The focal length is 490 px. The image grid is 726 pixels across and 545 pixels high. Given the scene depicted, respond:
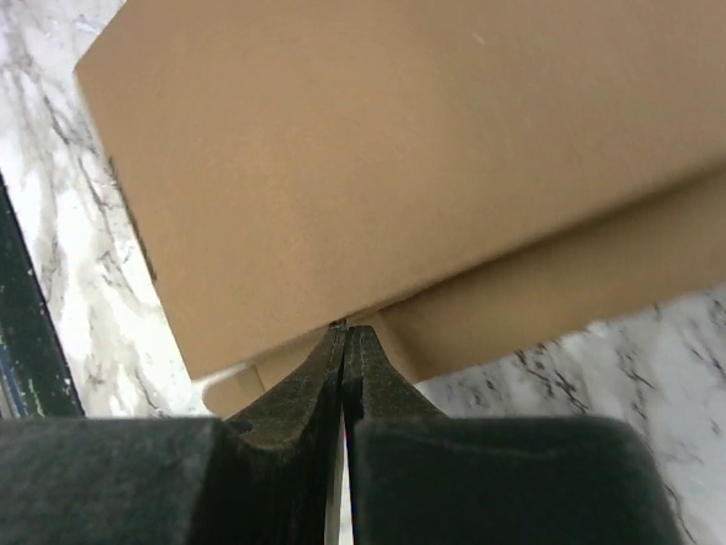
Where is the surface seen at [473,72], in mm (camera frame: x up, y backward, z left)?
(46, -111, -26)

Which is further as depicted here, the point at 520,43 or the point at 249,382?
the point at 249,382

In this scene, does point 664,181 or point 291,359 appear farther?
point 291,359

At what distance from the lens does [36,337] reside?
0.296 metres

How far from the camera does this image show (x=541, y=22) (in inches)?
4.06

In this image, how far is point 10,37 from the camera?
26.3cm

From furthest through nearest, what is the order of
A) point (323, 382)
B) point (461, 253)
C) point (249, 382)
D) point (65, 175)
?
point (65, 175)
point (249, 382)
point (461, 253)
point (323, 382)

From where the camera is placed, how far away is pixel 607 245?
122mm

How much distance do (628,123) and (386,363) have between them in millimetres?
72

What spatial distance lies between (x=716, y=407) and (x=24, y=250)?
34.2 cm

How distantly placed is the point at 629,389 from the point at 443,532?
0.128 metres

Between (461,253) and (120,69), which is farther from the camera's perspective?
(120,69)

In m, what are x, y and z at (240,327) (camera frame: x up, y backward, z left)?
(-0.018, -0.159, 0.040)

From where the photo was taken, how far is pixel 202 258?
0.163 m

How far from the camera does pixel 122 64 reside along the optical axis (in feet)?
0.549

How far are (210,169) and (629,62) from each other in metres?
0.118

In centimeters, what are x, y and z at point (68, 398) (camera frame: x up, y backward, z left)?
(-7.5, -28.8, 17.5)

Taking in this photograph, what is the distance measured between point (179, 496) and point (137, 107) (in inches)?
6.56

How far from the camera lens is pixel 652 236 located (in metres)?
0.117

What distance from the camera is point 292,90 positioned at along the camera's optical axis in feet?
0.444

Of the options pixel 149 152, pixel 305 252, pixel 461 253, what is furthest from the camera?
pixel 149 152

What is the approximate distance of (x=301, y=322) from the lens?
0.480ft

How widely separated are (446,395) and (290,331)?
0.189 ft
